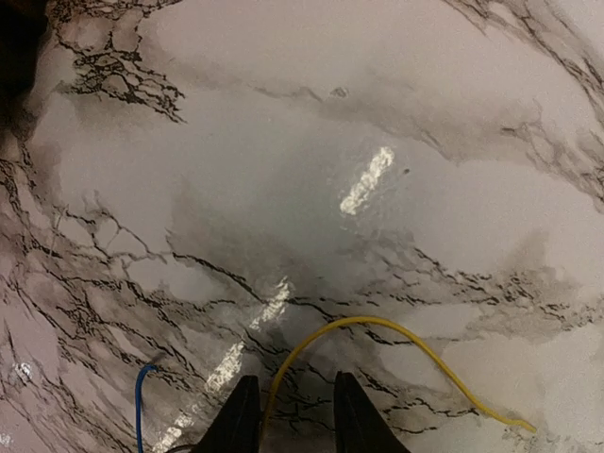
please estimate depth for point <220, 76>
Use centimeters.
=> It's 10.4 centimeters away.
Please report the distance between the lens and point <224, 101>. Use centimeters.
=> It's 10.4 centimeters away.
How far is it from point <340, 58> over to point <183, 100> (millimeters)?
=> ~57 millimeters
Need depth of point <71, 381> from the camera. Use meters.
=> Somewhere near 0.106 meters.
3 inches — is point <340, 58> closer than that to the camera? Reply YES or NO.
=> NO
